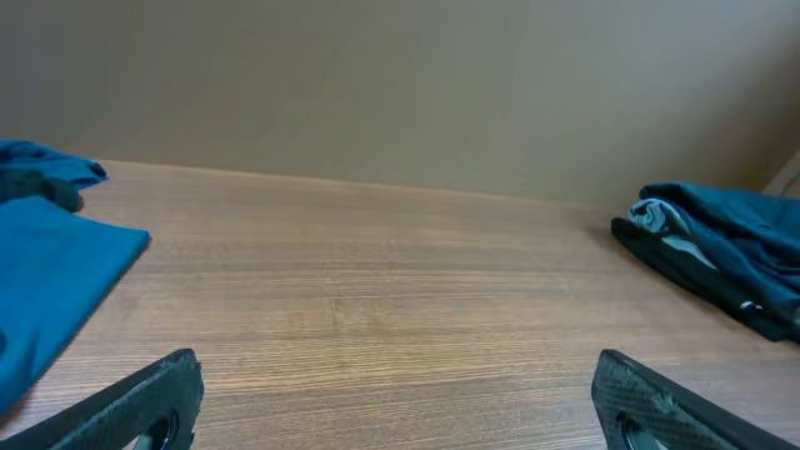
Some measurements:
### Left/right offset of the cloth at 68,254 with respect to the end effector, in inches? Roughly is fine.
11 inches left

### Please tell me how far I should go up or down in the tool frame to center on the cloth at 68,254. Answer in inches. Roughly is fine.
4 inches down

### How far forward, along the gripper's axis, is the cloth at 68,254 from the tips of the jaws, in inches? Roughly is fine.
9 inches

